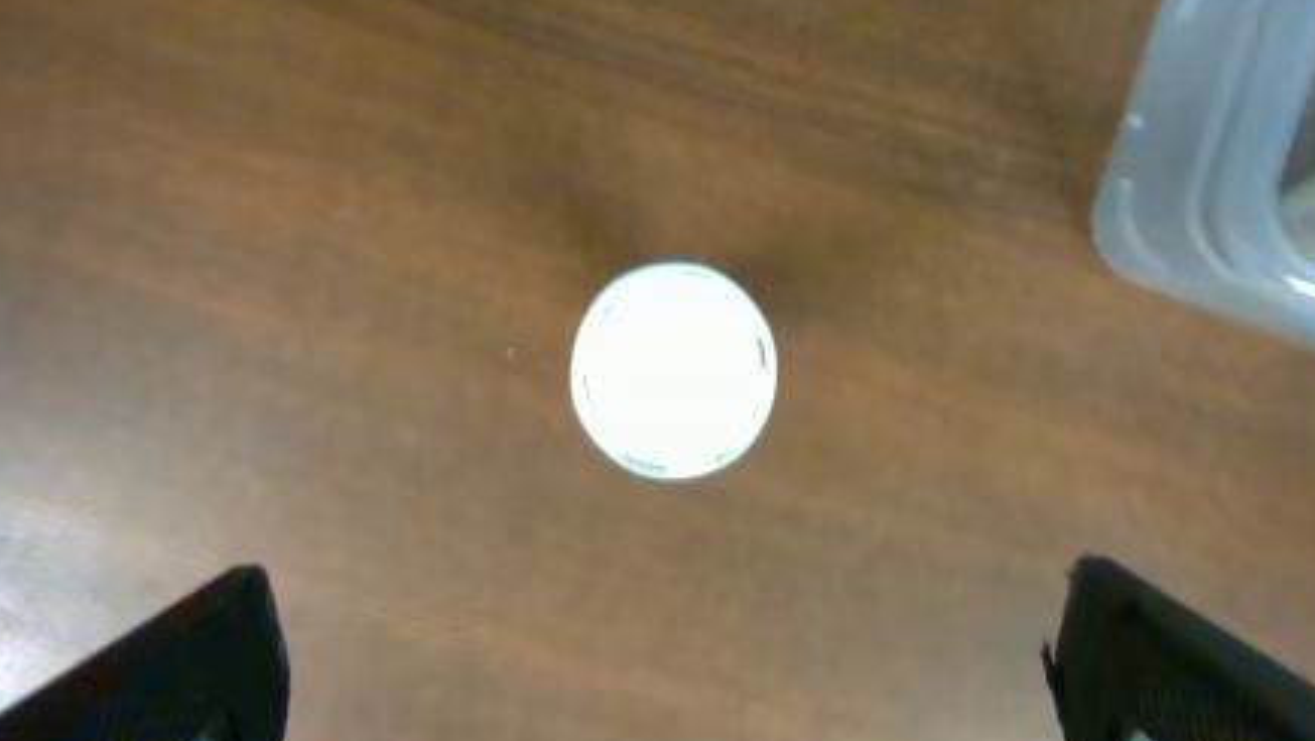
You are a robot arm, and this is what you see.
Operator: Before the grasp: does the white cap near x=672, y=358 fit within a 0.01m grip aperture?
A) No
B) Yes
Robot: A)
Operator: What's the camera depth reading for the white cap near x=672, y=358?
A) 0.163m
B) 0.089m
C) 0.299m
D) 0.546m
Robot: A)
